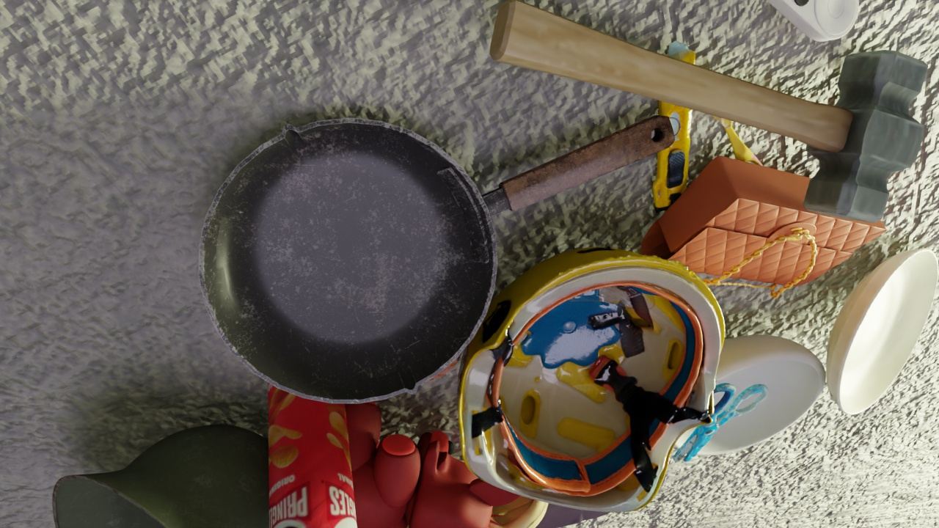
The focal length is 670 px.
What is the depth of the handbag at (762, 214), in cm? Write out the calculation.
Edge pixels: (642, 252), (885, 229)
Actual size ~ 20.7 cm
Size in the image = sqrt((885 - 642)**2 + (252 - 229)**2) = 244 px
Distance from the camera = focal length * actual size / size in the image = 670 * 20.7 / 244 = 56.8 cm
